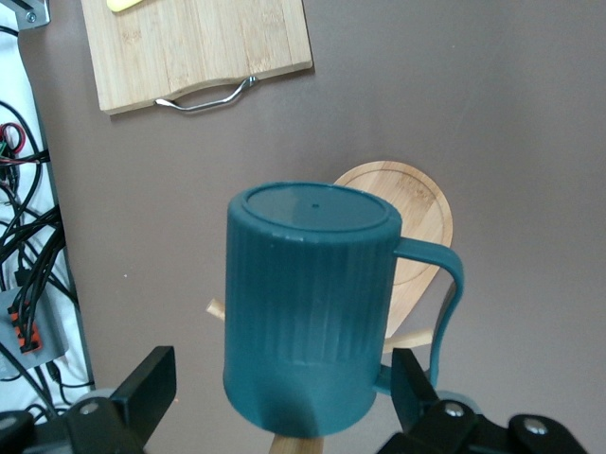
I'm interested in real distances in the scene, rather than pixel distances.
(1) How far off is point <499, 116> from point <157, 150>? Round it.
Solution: 0.37 m
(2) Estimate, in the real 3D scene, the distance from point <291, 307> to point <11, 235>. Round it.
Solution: 0.46 m
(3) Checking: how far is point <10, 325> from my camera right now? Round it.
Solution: 0.41 m
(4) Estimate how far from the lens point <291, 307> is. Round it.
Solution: 0.14 m
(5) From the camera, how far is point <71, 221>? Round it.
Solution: 0.43 m
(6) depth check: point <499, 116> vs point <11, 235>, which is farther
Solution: Point <11, 235>
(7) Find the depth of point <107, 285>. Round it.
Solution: 0.43 m
